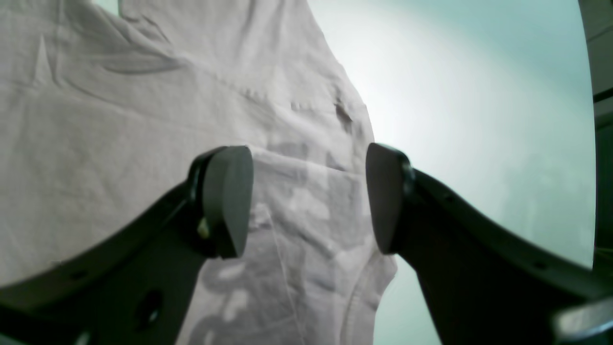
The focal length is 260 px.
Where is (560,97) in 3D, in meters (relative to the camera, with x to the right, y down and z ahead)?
(0.412, -0.123, 0.422)

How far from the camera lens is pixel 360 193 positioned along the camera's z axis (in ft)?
0.883

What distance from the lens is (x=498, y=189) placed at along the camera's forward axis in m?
0.342

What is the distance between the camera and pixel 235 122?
24.2 cm

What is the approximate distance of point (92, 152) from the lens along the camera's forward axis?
204 mm

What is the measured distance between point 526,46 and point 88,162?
593 millimetres

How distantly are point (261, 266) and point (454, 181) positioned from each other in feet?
0.806

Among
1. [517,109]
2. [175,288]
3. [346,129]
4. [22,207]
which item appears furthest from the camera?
[517,109]

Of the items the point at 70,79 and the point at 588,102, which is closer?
the point at 70,79

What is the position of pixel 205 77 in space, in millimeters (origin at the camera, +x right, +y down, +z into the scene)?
(-94, -88, 240)

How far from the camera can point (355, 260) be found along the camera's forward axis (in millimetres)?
255

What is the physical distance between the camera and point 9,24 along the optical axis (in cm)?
19.5

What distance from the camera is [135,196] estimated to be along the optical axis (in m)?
0.207

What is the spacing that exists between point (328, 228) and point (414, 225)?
0.566ft

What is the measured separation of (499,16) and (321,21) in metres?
0.318

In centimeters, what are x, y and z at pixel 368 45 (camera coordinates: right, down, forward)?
(7.1, -14.8, 30.4)

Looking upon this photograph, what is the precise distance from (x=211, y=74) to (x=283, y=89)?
0.223ft

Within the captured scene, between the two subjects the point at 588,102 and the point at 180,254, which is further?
the point at 588,102

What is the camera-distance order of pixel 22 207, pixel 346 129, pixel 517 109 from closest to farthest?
1. pixel 22 207
2. pixel 346 129
3. pixel 517 109

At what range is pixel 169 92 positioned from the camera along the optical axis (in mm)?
229

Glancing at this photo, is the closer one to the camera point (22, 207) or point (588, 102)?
point (22, 207)

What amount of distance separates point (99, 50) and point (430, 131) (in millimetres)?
339

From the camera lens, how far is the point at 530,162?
37.2cm
